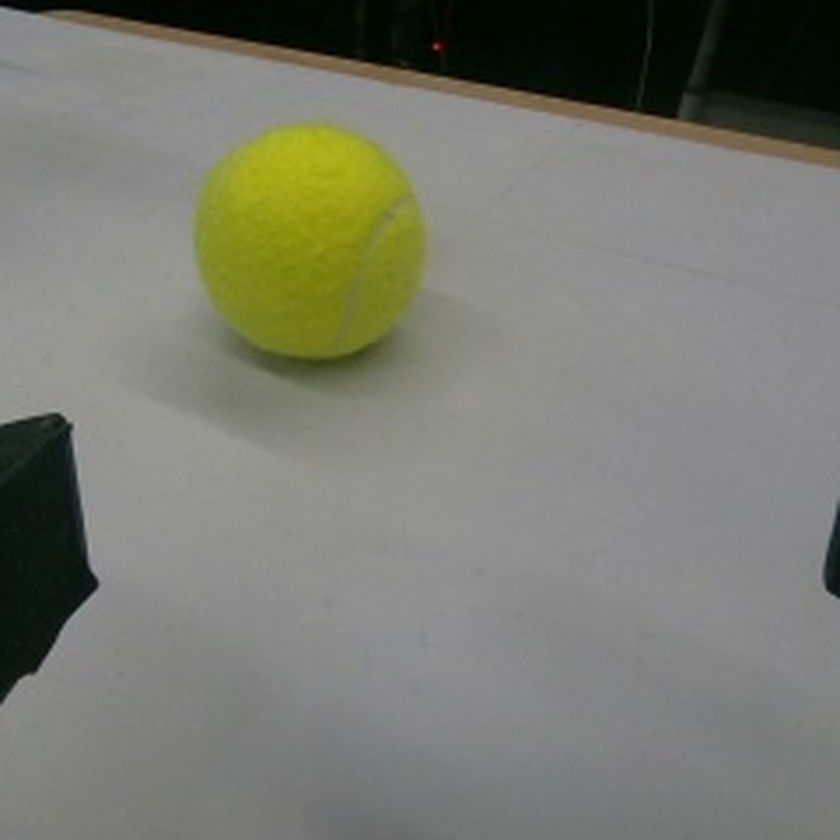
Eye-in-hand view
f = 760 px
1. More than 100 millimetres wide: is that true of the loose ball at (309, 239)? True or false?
False
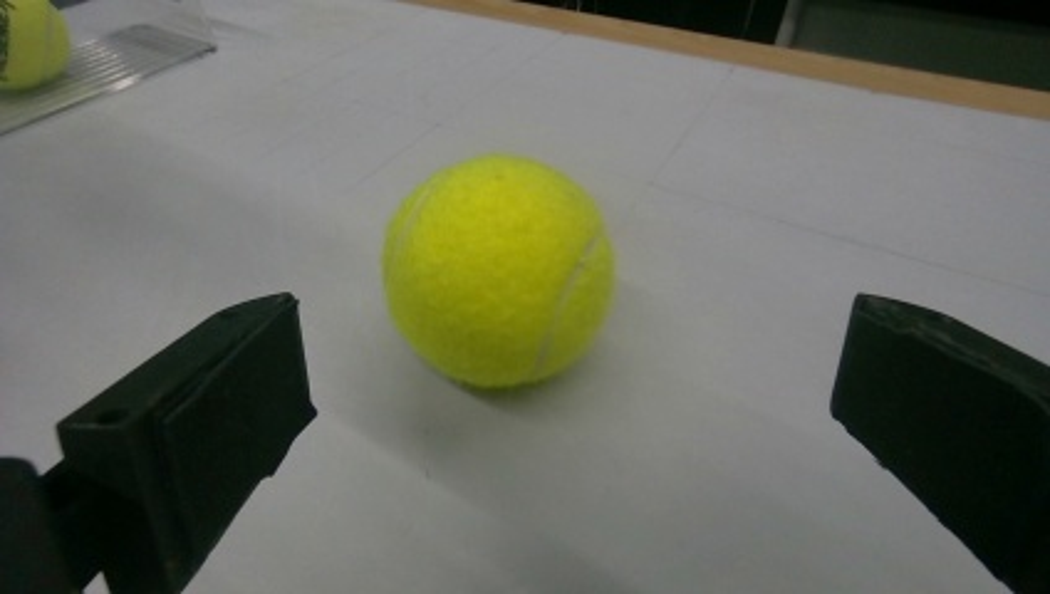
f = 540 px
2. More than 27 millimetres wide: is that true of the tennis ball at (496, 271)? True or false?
True
